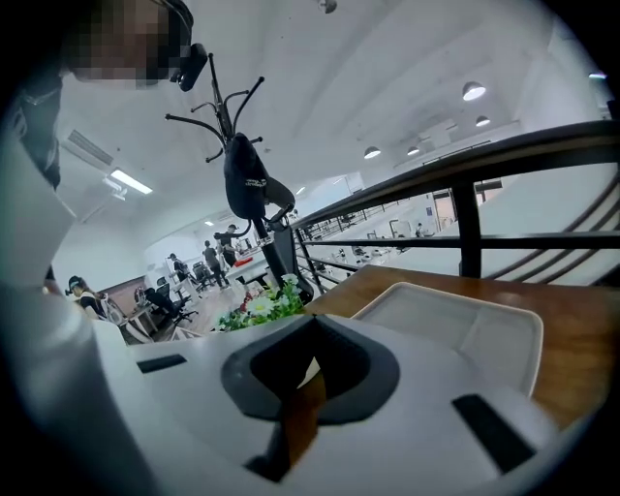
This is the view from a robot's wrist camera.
Question: Distance of the flowers at pixel (x=261, y=305) from camera < 0.5 m? Return a boolean.
Answer: True

Question: Which is farther from the spot the photo was taken from, point (x=236, y=274) or point (x=399, y=127)? Tell me briefly.
Answer: Point (x=399, y=127) is further away.

Question: Point (x=393, y=191) and point (x=328, y=169): which one is nearer to the camera? Tell me briefly.
Answer: Point (x=393, y=191) is nearer the lens.

